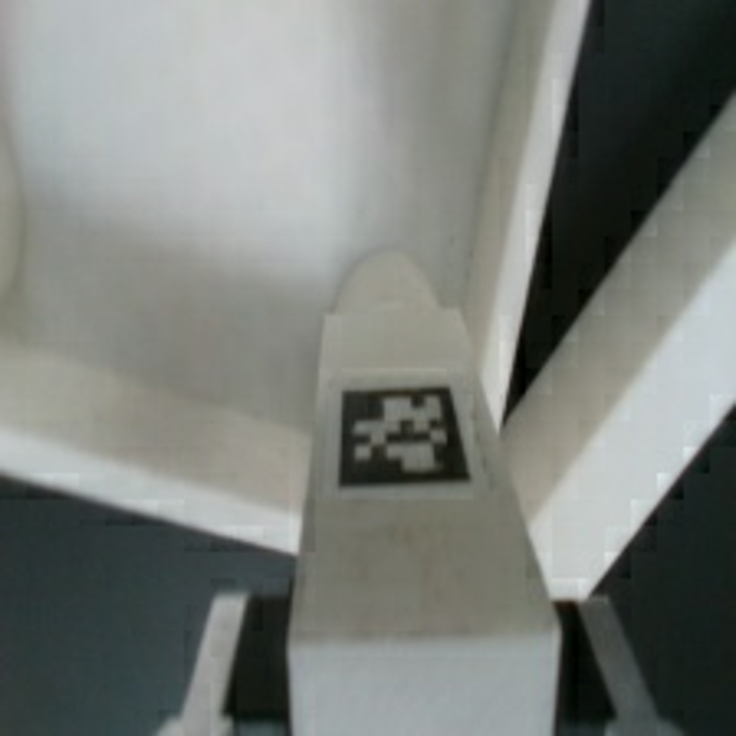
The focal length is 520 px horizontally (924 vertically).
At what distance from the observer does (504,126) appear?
13.3 centimetres

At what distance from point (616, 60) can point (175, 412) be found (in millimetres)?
132

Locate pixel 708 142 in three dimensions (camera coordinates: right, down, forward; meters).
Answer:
(0.087, -0.032, 0.135)

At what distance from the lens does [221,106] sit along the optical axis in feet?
0.443

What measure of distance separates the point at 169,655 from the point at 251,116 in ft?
0.341

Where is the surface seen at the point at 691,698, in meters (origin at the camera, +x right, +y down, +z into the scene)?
(0.111, 0.066, 0.180)

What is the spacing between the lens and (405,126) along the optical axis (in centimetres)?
13.7

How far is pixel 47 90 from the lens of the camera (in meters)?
0.133

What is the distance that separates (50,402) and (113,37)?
2.25 inches

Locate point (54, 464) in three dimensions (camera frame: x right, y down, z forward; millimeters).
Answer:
(-82, 15, 134)

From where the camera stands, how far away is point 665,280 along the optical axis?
127 millimetres

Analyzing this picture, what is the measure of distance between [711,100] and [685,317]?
0.140ft

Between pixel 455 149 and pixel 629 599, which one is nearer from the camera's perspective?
pixel 455 149

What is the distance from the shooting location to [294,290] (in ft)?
0.479

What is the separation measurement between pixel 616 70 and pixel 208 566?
143 mm

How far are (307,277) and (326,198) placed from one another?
0.045 ft

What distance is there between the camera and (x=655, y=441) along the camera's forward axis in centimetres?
12.5

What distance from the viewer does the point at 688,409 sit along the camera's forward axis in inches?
4.84

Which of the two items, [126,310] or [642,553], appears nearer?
[126,310]

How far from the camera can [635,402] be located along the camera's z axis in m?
0.123
